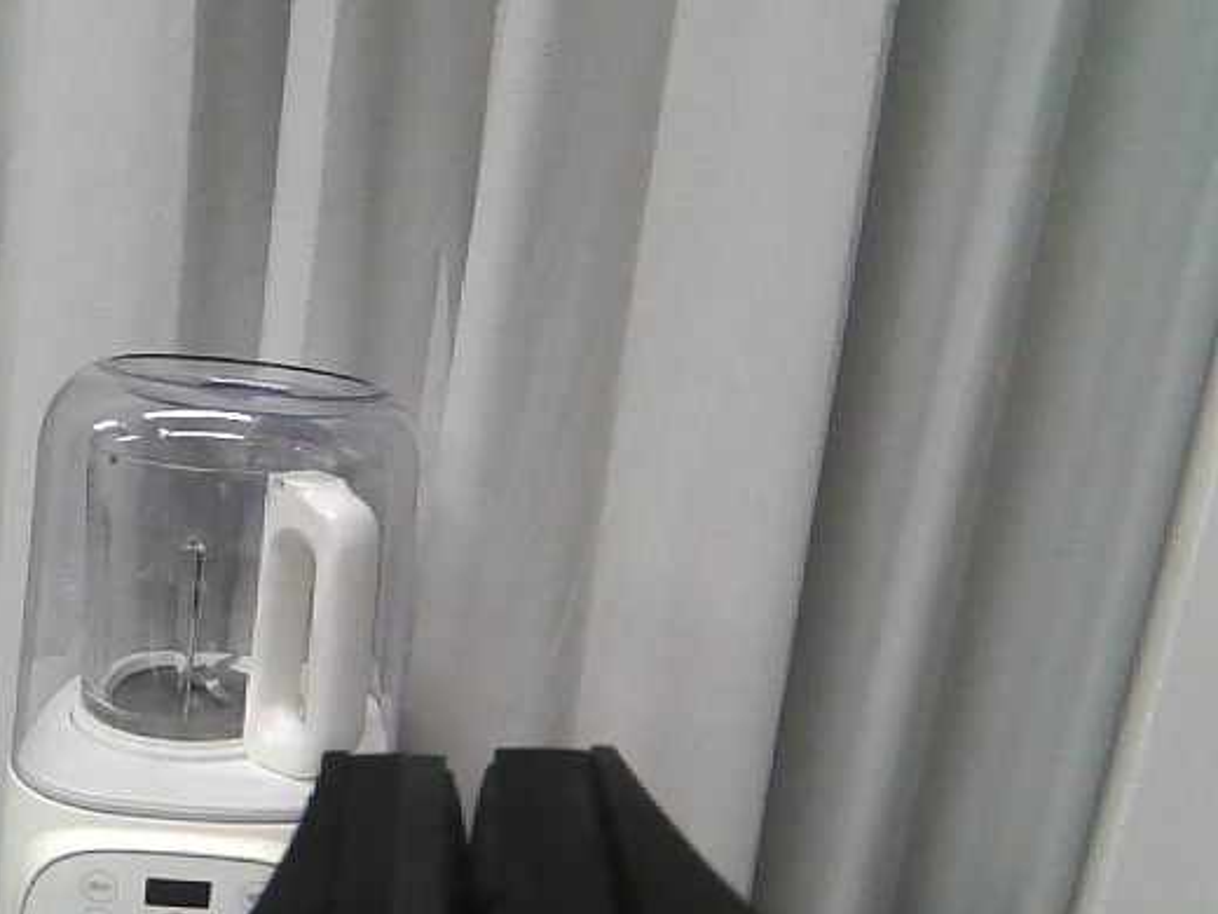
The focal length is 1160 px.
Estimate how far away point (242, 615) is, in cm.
60.6
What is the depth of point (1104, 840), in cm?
79.3
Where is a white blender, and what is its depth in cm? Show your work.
Position in the image: (216, 638)
Edge pixels: (16, 712), (391, 748)
Apparent size = √((391 − 16)² + (748 − 712)²) = 377 px
Actual size ≈ 20.3 cm
Distance = focal length × actual size ÷ apparent size = 1160 × 20.3 ÷ 377 = 62.5 cm
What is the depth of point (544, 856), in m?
0.09
